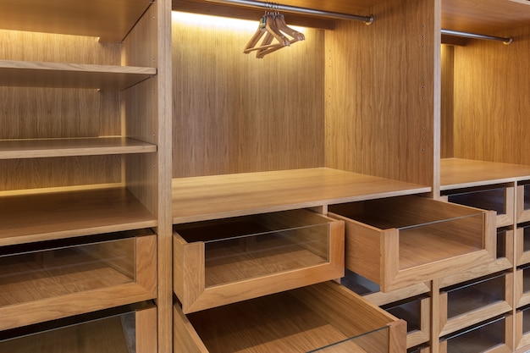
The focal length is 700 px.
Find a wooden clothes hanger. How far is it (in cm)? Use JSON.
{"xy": [272, 33], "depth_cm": 318.3}
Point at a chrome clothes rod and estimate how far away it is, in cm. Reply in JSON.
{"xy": [477, 35], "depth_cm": 381.6}
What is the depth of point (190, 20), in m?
3.404
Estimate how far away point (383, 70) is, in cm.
340.9
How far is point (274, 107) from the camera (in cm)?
365.4
